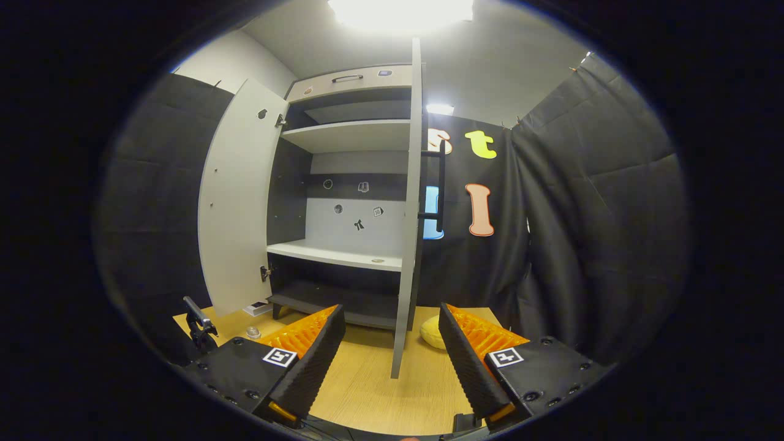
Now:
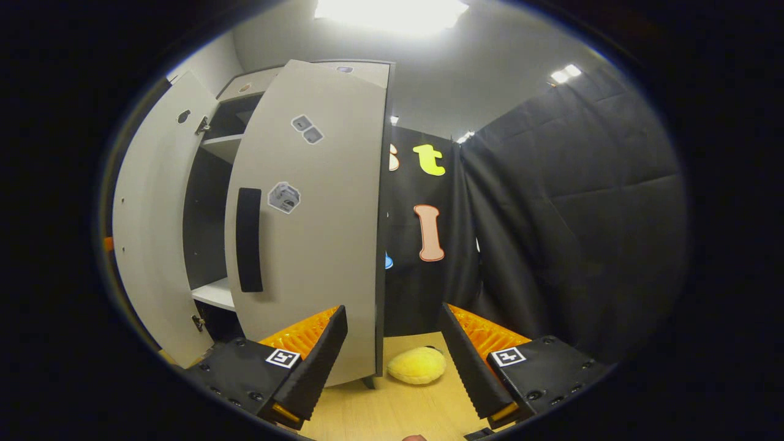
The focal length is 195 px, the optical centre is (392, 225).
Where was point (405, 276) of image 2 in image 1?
[455, 248]
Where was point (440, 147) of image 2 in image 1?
[491, 133]
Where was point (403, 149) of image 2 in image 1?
[456, 135]
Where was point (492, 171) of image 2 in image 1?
[538, 153]
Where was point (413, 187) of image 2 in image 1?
[465, 168]
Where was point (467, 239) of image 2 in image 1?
[518, 217]
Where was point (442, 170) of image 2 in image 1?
[493, 153]
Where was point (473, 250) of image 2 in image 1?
[522, 228]
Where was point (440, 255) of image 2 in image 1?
[489, 230]
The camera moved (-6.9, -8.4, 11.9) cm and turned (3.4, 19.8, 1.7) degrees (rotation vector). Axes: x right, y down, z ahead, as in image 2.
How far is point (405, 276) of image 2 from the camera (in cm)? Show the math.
Same point in image 1: (455, 248)
Lens distortion: too large to triangulate
Estimated depth ≈ 87.7 cm
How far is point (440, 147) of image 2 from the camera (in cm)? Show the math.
Same point in image 1: (491, 133)
Lens distortion: too large to triangulate
Estimated depth ≈ 121.3 cm
